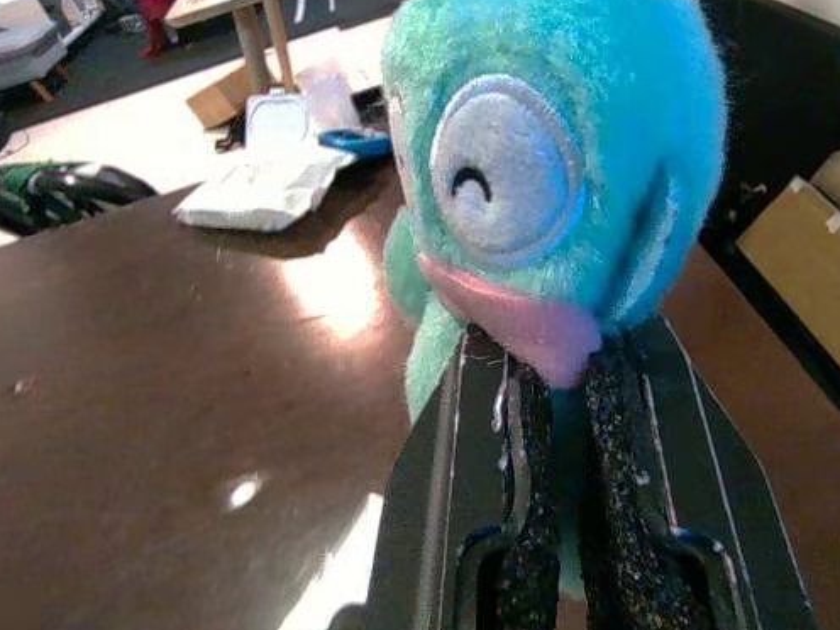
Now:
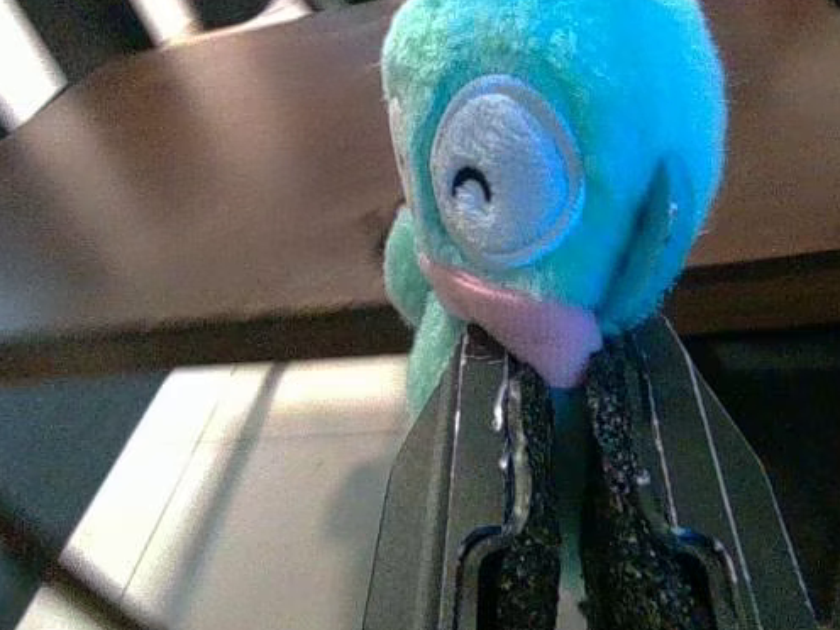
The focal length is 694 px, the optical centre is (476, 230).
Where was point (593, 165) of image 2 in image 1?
moved
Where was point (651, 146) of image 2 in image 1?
moved
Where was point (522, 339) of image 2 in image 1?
moved
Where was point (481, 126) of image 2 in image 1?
moved
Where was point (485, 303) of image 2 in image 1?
moved
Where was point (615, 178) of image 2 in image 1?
moved
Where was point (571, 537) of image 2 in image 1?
on the gripper
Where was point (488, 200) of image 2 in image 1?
moved
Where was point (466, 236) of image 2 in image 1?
moved
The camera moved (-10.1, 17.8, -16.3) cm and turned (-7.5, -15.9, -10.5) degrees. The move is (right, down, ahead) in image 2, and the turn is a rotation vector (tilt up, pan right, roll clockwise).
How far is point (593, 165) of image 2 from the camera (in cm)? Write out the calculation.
In image 1: it moved, so can't triangulate
Depth by eye ≈ 7.4 cm
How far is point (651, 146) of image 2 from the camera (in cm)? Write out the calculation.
In image 1: it moved, so can't triangulate
Depth by eye ≈ 7.3 cm
